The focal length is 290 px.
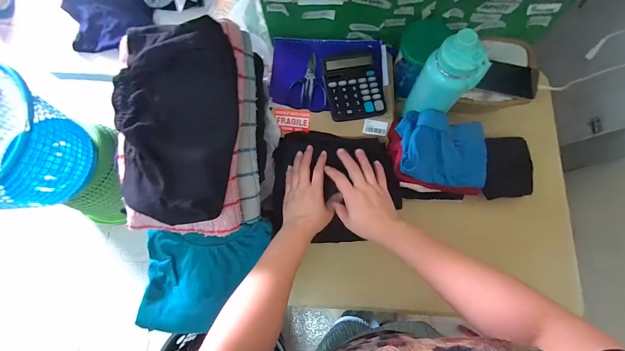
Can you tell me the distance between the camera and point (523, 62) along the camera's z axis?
62.4 cm

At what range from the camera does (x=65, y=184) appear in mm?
940

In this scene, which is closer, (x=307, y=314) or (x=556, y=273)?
(x=556, y=273)

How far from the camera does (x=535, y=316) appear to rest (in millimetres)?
292

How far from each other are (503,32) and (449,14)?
13.7 cm

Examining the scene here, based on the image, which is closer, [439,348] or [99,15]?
[439,348]

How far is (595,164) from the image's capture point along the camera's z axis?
4.647ft

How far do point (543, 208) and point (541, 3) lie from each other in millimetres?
410

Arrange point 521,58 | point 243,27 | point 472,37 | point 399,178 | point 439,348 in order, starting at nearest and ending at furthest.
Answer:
point 439,348 → point 472,37 → point 399,178 → point 521,58 → point 243,27

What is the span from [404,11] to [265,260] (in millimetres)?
554

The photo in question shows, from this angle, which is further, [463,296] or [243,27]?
[243,27]

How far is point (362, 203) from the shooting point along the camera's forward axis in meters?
0.478

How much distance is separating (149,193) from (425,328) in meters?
0.599

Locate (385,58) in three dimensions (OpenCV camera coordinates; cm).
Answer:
(16.7, -26.7, 65.0)

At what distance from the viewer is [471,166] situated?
565 mm

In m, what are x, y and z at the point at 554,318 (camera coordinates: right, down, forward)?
(0.242, 0.143, 0.285)

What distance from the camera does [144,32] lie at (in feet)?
1.491

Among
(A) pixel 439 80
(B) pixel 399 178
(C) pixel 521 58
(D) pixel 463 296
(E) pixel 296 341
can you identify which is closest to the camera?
(D) pixel 463 296

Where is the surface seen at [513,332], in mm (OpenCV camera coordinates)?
(209, 164, 298)

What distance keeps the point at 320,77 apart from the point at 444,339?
20.73 inches

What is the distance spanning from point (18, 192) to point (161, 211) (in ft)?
2.365

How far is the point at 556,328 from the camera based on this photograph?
10.90 inches

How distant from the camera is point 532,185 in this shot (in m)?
0.617
